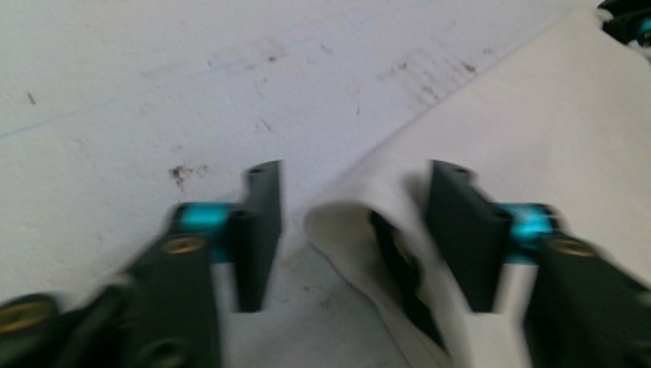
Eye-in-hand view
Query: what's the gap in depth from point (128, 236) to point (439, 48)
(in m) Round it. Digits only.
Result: 0.11
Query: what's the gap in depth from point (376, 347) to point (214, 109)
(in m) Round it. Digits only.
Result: 0.03
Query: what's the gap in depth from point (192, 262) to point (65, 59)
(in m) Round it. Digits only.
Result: 0.07
